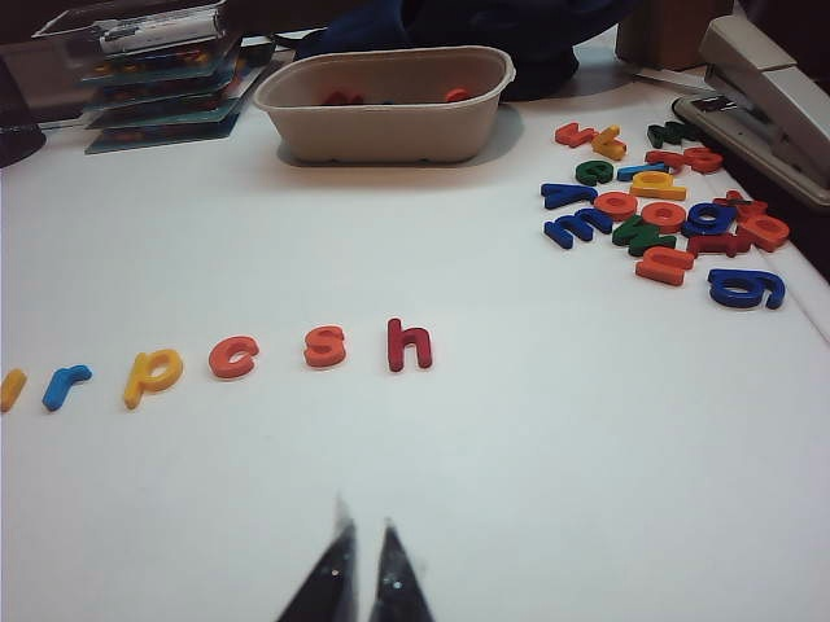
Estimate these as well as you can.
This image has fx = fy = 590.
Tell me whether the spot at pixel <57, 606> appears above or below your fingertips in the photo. below
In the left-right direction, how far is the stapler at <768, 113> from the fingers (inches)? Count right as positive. +8.3
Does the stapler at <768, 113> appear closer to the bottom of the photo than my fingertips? no
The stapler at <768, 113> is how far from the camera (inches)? 14.1
